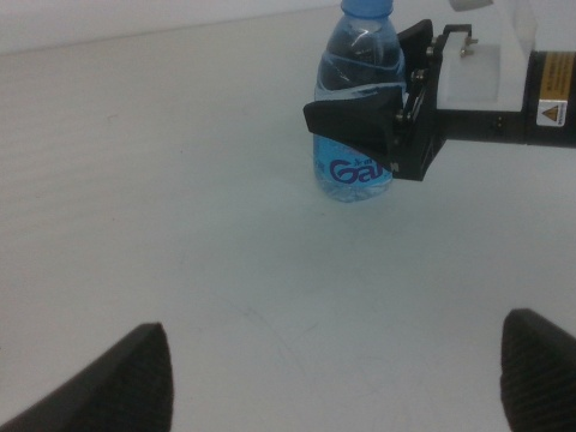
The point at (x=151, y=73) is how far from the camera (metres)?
0.556 metres
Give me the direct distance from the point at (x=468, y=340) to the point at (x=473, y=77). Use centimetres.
17.5 centimetres
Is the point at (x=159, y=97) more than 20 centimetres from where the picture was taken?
yep
